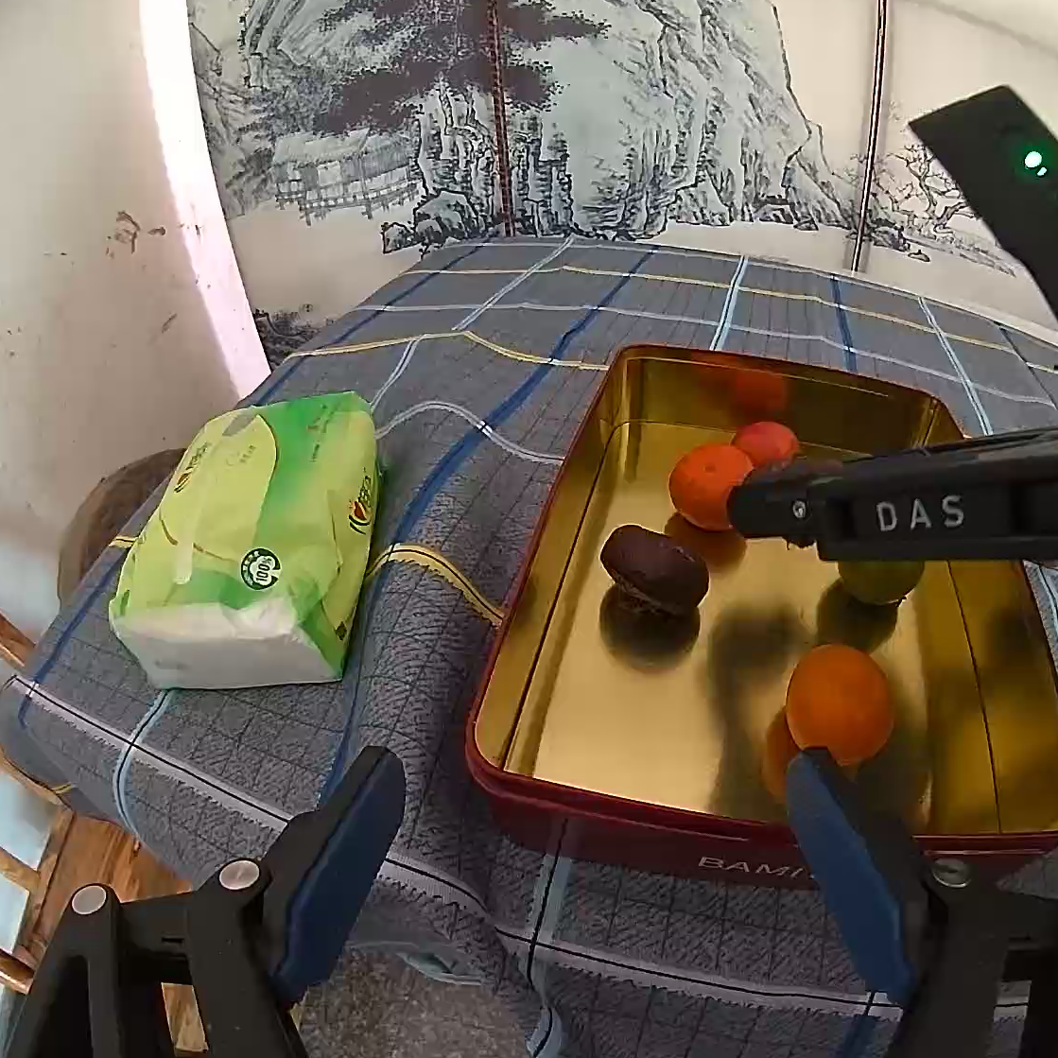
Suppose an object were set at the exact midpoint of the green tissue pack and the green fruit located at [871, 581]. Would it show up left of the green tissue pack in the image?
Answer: no
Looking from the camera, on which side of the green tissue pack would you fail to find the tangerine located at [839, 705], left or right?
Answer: left
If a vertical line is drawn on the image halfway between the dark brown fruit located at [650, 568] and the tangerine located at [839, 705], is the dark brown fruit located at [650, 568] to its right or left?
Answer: left
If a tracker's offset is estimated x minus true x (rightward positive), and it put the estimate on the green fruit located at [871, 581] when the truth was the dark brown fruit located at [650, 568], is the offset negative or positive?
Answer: positive
